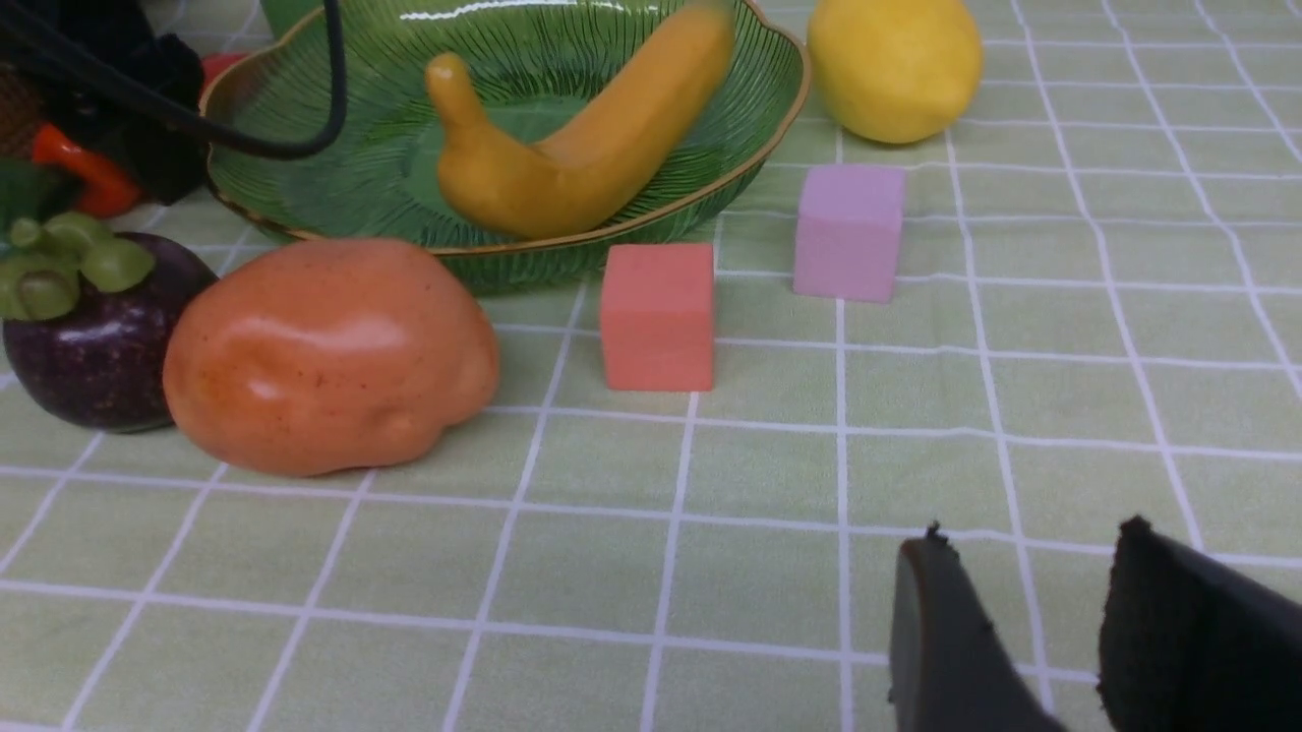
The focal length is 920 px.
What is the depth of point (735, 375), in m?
0.307
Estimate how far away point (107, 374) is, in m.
0.281
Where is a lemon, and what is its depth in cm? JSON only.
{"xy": [897, 57], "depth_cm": 38.2}
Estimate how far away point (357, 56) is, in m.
0.449
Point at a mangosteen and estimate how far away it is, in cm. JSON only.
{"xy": [102, 286], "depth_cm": 27.7}
